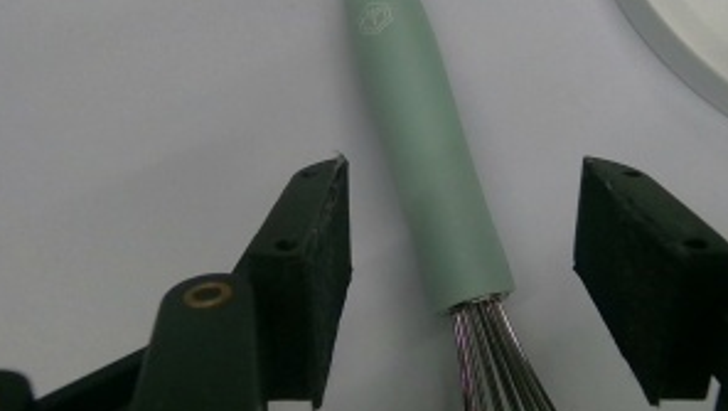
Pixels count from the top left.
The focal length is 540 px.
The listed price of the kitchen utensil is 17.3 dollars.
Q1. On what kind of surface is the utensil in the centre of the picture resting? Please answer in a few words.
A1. On a plain, pale surface.

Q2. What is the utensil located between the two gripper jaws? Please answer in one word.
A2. Whisk

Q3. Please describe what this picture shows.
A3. A whisk with a green handle and metal wires lies on a pale surface between the dark jaws of a gripper, with part of a white object visible in the upper right corner.

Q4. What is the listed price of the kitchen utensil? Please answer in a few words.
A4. 17.3 dollars

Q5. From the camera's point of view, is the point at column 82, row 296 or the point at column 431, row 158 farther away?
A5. point at column 82, row 296

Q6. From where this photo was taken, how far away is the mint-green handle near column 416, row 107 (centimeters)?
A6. 14.4

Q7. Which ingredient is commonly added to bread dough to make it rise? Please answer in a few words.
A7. Yeast

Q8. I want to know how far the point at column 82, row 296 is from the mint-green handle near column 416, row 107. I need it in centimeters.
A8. 11.0

